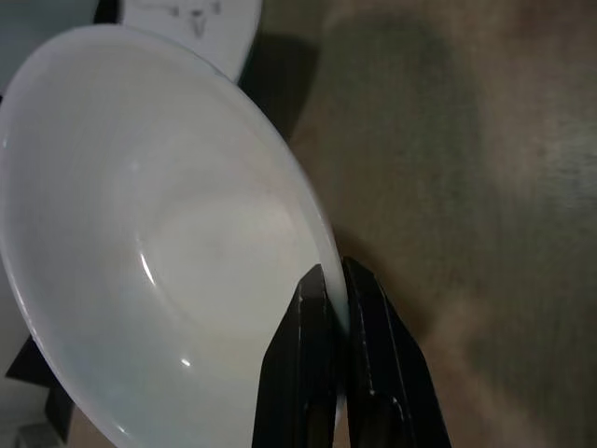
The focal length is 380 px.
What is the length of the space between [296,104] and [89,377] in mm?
182

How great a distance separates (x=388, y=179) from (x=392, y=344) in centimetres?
13.1

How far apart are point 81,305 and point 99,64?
0.11 metres

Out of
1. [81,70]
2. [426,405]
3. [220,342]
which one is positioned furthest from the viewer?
[220,342]

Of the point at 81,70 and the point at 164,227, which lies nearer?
the point at 81,70

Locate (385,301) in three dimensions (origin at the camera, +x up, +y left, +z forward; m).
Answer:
(-0.016, -0.017, 0.081)

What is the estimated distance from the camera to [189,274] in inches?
6.27

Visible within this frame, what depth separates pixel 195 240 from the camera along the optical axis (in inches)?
5.98

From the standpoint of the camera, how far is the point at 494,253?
160mm

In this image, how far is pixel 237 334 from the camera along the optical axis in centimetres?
15.3

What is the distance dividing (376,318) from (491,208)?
110 millimetres

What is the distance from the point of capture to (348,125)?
0.21 m

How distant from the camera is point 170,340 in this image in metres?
0.17

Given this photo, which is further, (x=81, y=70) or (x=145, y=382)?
(x=145, y=382)

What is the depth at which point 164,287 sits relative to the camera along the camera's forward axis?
17.0cm

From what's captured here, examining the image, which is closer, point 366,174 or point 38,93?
point 38,93

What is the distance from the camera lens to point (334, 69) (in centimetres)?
22.7

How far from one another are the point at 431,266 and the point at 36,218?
16.6 cm

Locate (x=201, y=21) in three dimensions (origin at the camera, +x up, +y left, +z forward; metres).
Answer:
(0.122, 0.060, 0.231)

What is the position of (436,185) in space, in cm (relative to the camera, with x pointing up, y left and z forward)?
(1.8, -6.1, 17.9)

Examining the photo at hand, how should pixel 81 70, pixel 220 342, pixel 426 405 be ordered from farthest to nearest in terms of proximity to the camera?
1. pixel 220 342
2. pixel 81 70
3. pixel 426 405

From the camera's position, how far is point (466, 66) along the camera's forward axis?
17.4 centimetres

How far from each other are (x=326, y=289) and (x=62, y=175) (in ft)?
0.40
